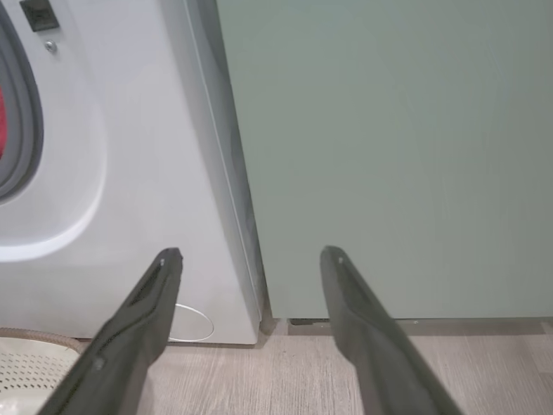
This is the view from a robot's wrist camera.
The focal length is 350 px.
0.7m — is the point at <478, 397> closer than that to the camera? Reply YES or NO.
YES
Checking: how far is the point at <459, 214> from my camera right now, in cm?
36cm
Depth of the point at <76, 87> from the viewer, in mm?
293mm
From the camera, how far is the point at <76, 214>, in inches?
15in
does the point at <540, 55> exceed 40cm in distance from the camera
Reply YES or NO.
NO
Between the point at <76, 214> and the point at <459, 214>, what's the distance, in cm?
42cm
